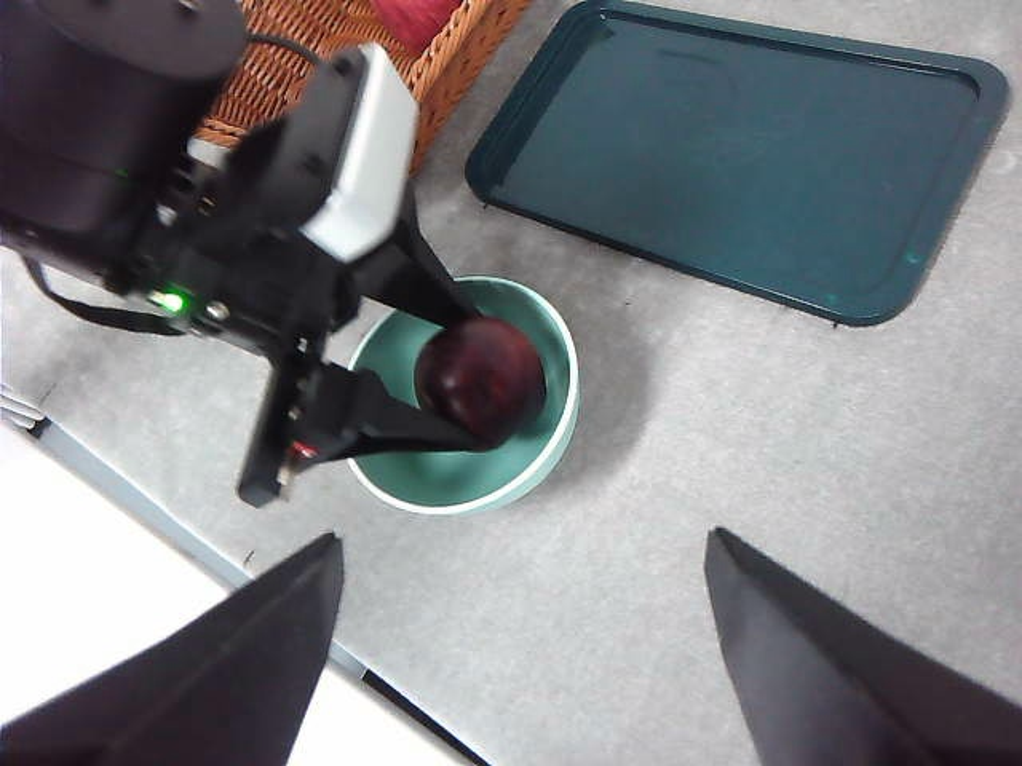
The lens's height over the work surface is 33.7 cm.
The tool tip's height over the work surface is 21.8 cm.
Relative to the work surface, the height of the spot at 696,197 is 0.0 cm.
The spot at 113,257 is 20.2 cm above the work surface.
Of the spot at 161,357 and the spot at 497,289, the spot at 161,357 is lower.
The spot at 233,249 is 18.4 cm above the work surface.
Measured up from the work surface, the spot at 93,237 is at 21.2 cm.
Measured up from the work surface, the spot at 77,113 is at 24.4 cm.
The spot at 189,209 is 19.4 cm above the work surface.
